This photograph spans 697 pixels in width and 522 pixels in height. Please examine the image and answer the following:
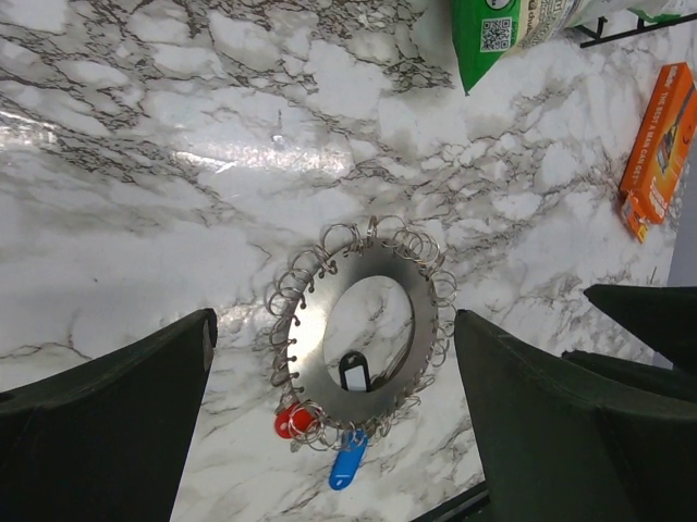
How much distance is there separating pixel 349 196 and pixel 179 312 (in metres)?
0.128

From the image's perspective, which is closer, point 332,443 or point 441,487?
point 332,443

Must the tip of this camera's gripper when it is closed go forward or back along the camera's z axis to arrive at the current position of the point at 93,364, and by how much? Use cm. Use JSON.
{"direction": "back", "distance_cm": 5.4}

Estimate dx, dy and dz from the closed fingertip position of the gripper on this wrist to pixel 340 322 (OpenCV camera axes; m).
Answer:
(-0.001, 0.020, 0.149)

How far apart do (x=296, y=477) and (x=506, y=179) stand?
300mm

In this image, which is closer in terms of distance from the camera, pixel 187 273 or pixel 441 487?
pixel 187 273

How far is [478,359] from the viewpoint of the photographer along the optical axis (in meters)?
0.124

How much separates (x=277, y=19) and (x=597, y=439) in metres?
0.248

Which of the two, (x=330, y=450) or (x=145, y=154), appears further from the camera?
(x=330, y=450)

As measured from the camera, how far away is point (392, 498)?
1.197 feet

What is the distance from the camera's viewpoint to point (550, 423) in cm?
7.9

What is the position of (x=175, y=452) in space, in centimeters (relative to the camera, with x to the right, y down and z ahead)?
(-4.9, 5.2, 11.7)

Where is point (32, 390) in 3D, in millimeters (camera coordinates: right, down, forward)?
(-60, 24, 80)

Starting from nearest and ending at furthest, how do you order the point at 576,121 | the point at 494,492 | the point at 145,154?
1. the point at 494,492
2. the point at 145,154
3. the point at 576,121

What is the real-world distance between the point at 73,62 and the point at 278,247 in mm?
132

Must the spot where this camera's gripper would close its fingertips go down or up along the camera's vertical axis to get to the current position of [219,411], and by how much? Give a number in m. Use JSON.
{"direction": "down", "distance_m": 0.069}

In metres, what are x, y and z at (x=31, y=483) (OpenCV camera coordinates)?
(-0.049, 0.034, 0.065)

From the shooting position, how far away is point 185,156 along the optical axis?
0.714 feet

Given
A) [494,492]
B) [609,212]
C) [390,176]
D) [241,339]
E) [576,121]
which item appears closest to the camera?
[494,492]

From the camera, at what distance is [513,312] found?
16.78 inches

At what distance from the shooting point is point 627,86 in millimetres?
487

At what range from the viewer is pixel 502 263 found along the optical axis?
400mm

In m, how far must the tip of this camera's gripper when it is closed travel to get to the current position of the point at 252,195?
0.122

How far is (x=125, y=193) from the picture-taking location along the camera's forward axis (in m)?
0.204

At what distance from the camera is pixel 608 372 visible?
9.29 inches

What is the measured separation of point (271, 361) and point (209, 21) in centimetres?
19.4

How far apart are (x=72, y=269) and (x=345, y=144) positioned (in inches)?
6.62
